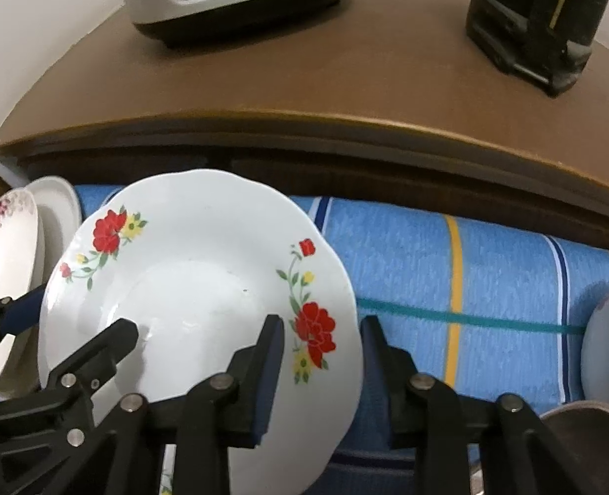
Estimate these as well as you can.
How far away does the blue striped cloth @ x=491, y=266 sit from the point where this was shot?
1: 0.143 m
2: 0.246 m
1
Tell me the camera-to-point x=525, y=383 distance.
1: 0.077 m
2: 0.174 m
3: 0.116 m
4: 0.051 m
3
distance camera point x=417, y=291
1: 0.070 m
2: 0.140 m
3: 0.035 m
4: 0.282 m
2
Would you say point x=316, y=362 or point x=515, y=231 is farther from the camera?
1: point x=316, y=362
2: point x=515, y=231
2
